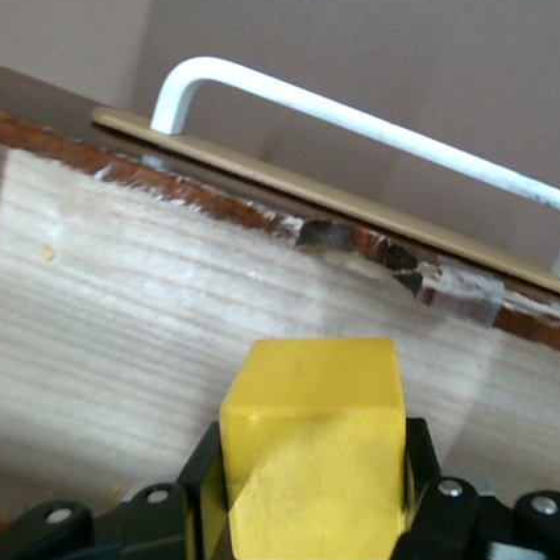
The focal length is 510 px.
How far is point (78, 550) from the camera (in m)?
0.102
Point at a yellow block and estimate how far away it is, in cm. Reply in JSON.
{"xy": [314, 413], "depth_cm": 13.3}
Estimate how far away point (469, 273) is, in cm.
15.7
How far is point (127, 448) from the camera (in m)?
0.254
